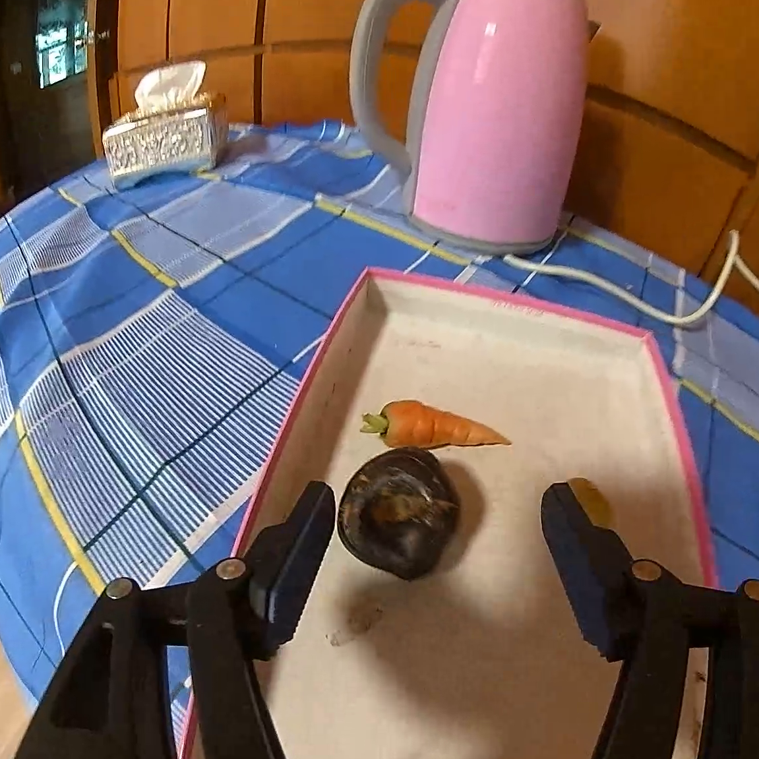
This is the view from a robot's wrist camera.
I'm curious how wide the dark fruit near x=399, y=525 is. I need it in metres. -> 0.044m
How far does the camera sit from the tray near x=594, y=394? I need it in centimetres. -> 23.4cm
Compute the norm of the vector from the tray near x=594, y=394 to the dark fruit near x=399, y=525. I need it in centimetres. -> 15.2cm
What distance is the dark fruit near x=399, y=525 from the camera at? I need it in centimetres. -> 13.9cm
